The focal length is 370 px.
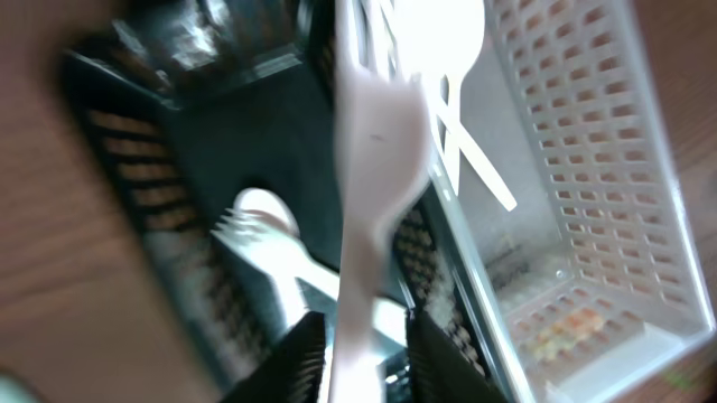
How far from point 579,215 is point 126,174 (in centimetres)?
30.8

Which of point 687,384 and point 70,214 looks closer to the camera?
point 70,214

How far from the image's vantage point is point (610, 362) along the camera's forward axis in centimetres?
21.7

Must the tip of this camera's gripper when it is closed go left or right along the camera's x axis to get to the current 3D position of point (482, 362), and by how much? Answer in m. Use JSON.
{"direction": "right", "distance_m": 0.067}

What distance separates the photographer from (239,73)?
226mm

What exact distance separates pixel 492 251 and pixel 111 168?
0.27 meters

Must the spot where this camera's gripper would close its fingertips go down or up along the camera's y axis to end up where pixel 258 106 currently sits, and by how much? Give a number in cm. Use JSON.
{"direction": "up", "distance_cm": 9.4}

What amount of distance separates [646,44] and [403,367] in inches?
12.73

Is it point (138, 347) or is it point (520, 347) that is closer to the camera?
point (138, 347)

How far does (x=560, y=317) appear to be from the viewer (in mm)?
265

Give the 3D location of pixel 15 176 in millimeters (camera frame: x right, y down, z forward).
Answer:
(-198, -15, 206)

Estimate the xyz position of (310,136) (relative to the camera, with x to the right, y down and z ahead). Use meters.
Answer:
(-0.033, -0.043, 0.238)

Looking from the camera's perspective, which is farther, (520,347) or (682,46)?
(682,46)

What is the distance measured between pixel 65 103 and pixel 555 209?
339 millimetres

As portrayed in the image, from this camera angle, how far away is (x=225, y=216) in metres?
0.23

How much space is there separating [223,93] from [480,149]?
0.591 feet

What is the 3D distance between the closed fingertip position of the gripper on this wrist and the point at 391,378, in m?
0.18

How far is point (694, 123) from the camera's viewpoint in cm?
31.3

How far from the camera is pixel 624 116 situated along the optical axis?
0.671 feet

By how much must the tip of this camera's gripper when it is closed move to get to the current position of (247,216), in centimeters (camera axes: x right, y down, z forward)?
(-7.0, -2.5, 13.3)

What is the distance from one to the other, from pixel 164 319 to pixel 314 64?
0.19 m

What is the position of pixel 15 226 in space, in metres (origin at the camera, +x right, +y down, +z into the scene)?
(-0.200, 0.014, 0.208)

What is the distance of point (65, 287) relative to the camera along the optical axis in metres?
0.22

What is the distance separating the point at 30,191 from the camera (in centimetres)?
20.8

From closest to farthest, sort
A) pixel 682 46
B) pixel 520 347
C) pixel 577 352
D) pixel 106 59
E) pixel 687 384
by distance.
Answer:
1. pixel 106 59
2. pixel 577 352
3. pixel 520 347
4. pixel 682 46
5. pixel 687 384

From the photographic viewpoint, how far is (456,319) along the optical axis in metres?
0.20

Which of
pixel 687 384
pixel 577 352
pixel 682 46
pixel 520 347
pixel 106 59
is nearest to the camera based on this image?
pixel 106 59
